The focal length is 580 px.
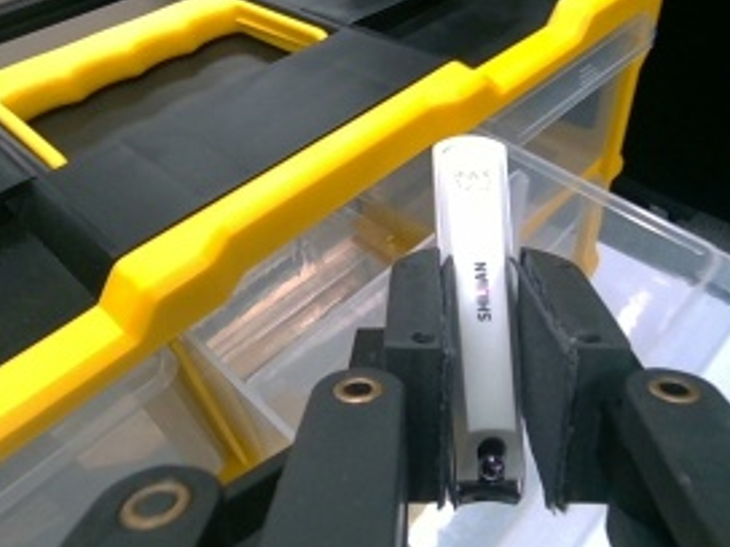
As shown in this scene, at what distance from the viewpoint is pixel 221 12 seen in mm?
260

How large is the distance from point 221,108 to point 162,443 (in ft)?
0.345

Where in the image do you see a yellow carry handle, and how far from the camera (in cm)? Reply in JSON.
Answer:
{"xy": [146, 57], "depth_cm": 24.7}

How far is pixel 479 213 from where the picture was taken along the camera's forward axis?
0.096 meters

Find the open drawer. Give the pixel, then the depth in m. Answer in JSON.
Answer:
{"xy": [653, 250], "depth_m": 0.170}

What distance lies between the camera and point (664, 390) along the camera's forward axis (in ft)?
0.222

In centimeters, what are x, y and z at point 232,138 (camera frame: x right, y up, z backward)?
(-3.9, 4.0, -17.7)

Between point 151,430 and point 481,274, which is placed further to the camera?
point 151,430

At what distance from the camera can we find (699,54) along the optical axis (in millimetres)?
1132

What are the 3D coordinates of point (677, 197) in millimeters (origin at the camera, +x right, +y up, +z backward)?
(782, 191, -1385)

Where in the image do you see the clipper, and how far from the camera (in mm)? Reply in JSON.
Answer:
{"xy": [481, 250], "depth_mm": 93}

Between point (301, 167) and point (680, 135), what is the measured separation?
1.366 metres

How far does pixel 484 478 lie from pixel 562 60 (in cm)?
18.6

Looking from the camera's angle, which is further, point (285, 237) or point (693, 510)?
point (285, 237)

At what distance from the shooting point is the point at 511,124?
212mm

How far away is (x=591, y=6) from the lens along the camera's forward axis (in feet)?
0.730

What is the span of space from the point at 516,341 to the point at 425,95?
0.383 ft

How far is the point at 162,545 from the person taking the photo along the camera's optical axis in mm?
53

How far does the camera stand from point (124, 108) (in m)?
0.231

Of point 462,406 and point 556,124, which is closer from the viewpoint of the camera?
point 462,406
